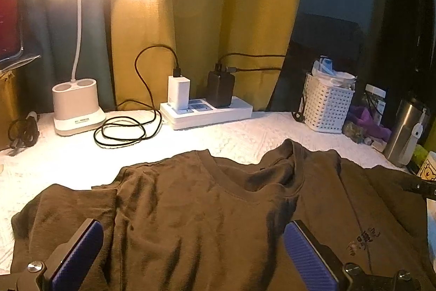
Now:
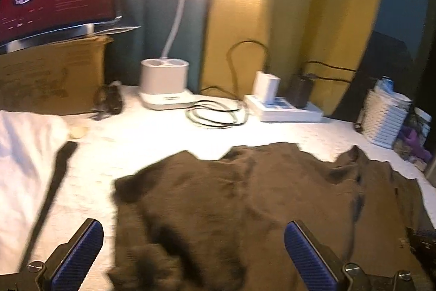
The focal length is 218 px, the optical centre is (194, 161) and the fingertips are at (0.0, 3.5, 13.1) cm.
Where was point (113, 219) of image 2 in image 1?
[11, 254]
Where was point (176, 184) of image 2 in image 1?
[42, 220]
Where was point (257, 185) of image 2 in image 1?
[145, 208]
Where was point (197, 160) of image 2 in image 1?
[69, 191]
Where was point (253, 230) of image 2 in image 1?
[136, 260]
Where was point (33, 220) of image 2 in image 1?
out of view
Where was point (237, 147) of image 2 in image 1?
[128, 168]
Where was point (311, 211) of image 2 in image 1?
[215, 230]
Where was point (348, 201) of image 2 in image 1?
[266, 212]
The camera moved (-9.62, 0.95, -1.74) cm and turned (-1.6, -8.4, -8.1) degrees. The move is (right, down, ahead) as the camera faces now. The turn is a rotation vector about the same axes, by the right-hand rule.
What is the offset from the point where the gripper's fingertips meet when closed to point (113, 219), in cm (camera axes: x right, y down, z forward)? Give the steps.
Same point in image 1: (11, 254)
Lens distortion: too large to triangulate
Depth by eye: about 19.5 cm
Right of the camera: about -7.9 cm
Down from the camera: about 5.6 cm
Offset = (right, down, depth) - fingertips = (-7.9, 5.6, 19.5) - (0.0, 3.5, 13.1) = (-7.9, 2.1, 6.4) cm
Between the fingers? no
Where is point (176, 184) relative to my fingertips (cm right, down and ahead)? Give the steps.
Same point in image 1: (42, 220)
Lens distortion: too large to triangulate
Depth by eye: about 18.5 cm
Right of the camera = (x - centre x) * depth / focal length = (176 - 194) * 18.5 / 218 = -1.5 cm
Down from the camera = (y - centre y) * depth / focal length = (184 - 161) * 18.5 / 218 = 2.0 cm
Offset = (right, down, depth) - fingertips = (-1.5, 2.0, 18.5) - (0.0, 3.5, 13.1) = (-1.5, -1.5, 5.4) cm
Between the fingers? no
